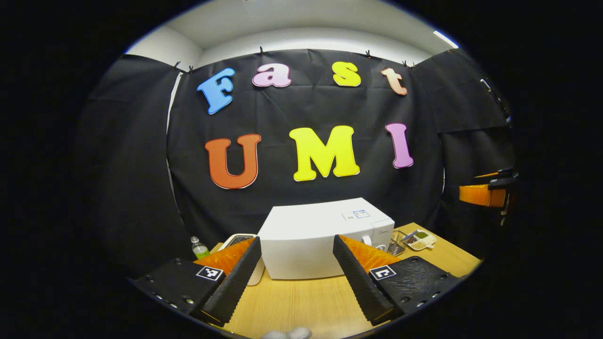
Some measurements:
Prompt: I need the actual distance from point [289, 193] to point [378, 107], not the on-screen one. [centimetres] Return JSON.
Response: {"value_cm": 75}

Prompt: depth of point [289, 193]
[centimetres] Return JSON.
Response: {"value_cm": 71}

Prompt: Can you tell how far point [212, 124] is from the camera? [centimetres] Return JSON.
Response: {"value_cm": 66}

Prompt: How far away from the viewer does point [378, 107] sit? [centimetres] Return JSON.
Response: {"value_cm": 73}

